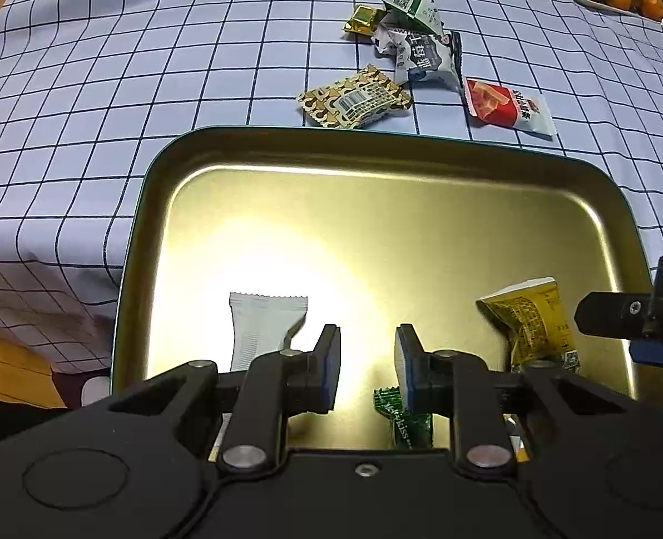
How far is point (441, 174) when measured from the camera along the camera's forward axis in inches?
10.08

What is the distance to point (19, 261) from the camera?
241 millimetres

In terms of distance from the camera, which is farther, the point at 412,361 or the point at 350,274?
the point at 350,274

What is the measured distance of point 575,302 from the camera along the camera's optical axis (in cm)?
23.6

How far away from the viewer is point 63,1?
311mm

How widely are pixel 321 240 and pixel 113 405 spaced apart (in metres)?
0.173

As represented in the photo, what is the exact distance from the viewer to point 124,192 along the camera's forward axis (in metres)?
0.257

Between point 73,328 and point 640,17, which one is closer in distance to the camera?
point 73,328

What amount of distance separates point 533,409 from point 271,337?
5.58 inches

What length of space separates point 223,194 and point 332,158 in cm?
7.0

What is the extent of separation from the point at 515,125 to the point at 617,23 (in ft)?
1.085

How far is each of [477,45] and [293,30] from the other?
0.173 m

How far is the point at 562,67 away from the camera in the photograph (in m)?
0.330

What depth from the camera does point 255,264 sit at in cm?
23.0

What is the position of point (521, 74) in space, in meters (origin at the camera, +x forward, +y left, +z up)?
(0.320, -0.172, 0.177)

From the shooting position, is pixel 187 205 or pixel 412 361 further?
pixel 187 205

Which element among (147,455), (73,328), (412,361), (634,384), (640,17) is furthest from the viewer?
(640,17)

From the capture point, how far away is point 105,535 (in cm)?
4.2

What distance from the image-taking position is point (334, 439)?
0.201 meters

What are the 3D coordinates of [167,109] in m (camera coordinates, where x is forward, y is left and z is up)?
(0.289, 0.130, 0.121)

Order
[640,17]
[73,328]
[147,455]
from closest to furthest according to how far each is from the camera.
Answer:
[147,455], [73,328], [640,17]

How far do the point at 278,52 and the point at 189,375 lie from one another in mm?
304

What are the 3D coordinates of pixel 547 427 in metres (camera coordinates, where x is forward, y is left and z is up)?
(0.069, -0.041, -0.032)
